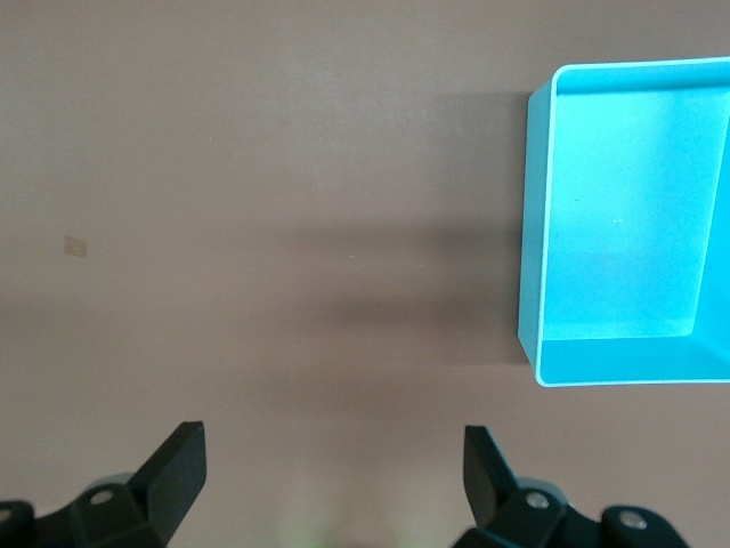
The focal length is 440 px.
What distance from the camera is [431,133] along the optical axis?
0.51m

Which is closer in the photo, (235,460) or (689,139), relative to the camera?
(689,139)

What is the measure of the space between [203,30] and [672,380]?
0.63 meters

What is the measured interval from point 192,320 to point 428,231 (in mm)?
327

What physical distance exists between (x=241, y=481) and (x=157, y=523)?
58.7 cm

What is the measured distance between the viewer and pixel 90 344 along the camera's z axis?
1.947 feet

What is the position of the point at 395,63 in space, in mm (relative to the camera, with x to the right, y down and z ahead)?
(31, -237, 491)

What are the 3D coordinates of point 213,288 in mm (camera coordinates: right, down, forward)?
(-198, 16, 566)

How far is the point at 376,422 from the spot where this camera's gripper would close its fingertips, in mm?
467

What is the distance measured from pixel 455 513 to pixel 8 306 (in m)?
0.68

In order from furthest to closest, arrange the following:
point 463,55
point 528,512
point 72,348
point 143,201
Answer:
point 72,348 → point 143,201 → point 463,55 → point 528,512

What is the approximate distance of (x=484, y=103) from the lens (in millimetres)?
498

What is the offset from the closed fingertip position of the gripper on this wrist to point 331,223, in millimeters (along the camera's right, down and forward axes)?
(-34, -124, 376)

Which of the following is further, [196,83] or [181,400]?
[181,400]

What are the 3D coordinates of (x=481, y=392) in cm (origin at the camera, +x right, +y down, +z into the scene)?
(15.3, 15.6, 59.0)

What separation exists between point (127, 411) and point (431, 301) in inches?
17.84

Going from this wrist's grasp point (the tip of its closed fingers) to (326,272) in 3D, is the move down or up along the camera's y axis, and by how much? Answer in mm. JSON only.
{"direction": "up", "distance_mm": 64}

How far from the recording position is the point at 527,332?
513 millimetres

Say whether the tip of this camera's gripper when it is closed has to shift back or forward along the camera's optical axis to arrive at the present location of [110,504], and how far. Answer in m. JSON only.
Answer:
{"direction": "back", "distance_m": 0.060}

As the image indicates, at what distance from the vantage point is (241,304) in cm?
57.1

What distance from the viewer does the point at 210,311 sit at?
1.884ft

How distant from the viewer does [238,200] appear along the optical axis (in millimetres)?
537

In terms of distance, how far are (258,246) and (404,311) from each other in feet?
0.66

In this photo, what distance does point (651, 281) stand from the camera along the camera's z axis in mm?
541

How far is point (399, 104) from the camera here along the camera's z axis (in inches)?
19.75

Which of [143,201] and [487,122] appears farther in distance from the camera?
[143,201]

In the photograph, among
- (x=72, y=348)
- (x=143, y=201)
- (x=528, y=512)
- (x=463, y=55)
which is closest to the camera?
(x=528, y=512)
